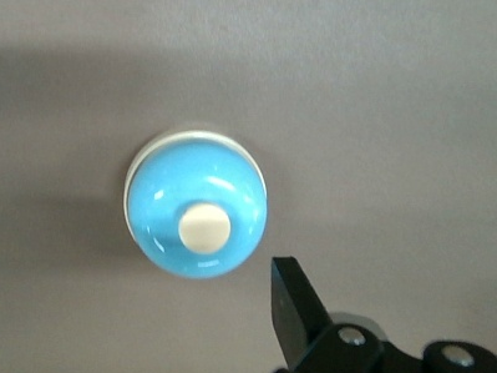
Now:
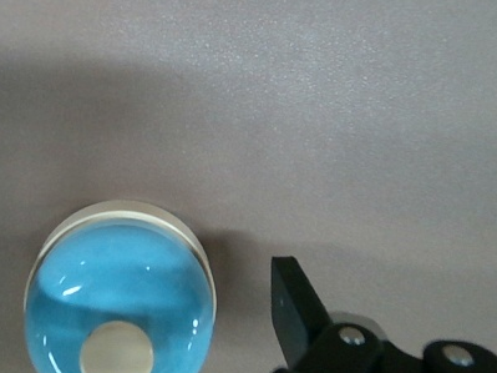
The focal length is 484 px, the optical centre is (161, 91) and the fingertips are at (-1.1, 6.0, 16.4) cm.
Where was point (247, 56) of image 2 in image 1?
[276, 9]
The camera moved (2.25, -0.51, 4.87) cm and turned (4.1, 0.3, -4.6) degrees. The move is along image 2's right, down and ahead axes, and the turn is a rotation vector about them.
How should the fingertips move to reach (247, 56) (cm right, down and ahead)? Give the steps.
Same point in image 1: (276, 9)
Lens distortion: small
With the camera's turn undone = (276, 9) rotated by (-4.1, -0.3, 4.6) degrees = (277, 54)
Shift in x = 277 - 247 = 30 px
Pixels from centre = 277 - 161 = 116 px
Depth = (focal length * move right - pixels from centre * move ahead) / shift = (484 * 2.25 - 116 * 4.87) / 30 = (1089 - 564.92) / 30 = 524.08 / 30 = 17.5 cm
Right of the camera = (x - centre x) * depth / focal length = (247 - 161) * 17.5 / 484 = 3.1 cm
Down from the camera = (y - centre y) * depth / focal length = (56 - 91) * 17.5 / 484 = -1.3 cm
From the fingertips = (right, down, depth) - fingertips = (3.1, -1.3, 17.5) - (-1.1, 6.0, 16.4) = (4.2, -7.3, 1.1) cm
Between the fingers? no
